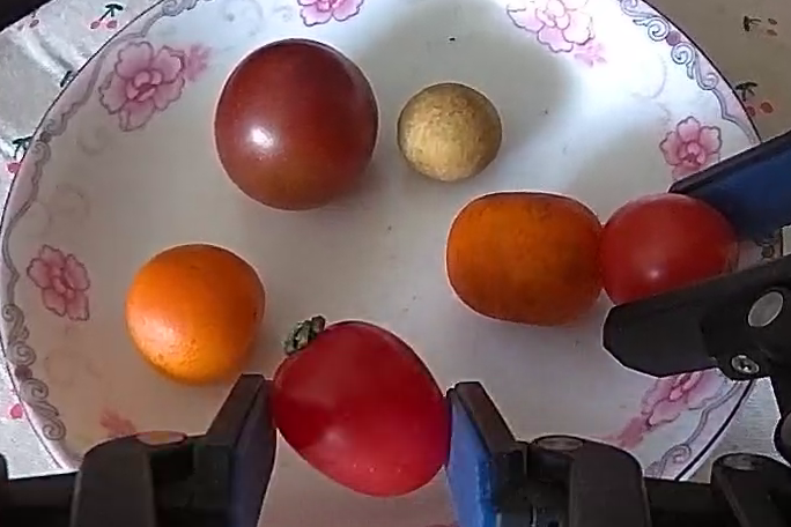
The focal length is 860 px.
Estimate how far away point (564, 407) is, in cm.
18.5
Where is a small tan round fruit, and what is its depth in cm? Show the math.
Location: (448, 133)
Edge pixels: (397, 132), (502, 132)
Span in the image = 502 − 397 = 105 px
Actual span ≈ 2.6 cm
Depth = focal length × actual span / span in the image = 860 × 2.6 / 105 = 21.3 cm
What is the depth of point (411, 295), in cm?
20.8
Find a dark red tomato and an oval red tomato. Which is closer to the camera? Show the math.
Dark red tomato: at (297, 124), depth ≈ 20.1 cm
Oval red tomato: at (354, 390), depth ≈ 14.7 cm
Comparison: 14.7 < 20.1
Closer: oval red tomato
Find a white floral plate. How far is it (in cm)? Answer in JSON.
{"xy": [470, 21], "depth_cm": 24.6}
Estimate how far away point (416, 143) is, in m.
0.21
